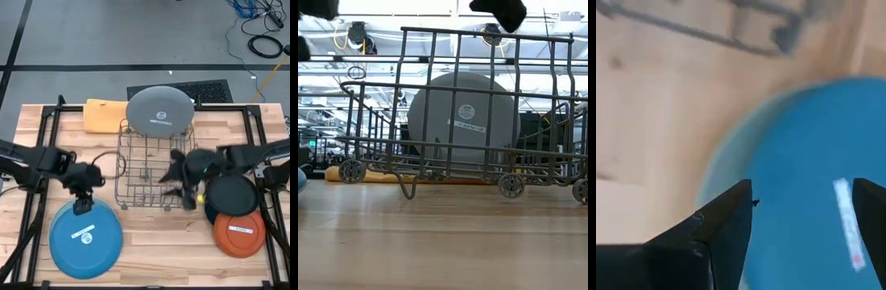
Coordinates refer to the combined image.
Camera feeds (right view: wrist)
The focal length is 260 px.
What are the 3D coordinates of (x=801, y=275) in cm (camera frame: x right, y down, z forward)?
(5.3, 11.4, 22.1)

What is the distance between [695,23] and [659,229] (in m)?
0.175

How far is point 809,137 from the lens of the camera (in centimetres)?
21.7

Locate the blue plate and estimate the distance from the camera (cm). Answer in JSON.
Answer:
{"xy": [866, 145], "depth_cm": 22.9}

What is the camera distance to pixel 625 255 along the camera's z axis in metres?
0.038

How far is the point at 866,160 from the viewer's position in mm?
230

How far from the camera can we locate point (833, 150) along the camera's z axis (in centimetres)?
22.2

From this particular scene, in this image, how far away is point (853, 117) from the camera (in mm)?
223

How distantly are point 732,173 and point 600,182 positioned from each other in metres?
0.104

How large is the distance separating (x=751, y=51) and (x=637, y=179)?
0.474 feet

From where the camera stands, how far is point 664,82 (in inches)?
8.80

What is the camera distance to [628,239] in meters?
0.232

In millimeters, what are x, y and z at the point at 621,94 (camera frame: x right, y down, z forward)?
(-92, -40, 221)

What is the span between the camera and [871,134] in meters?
0.229

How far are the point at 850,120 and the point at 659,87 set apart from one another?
16.5cm
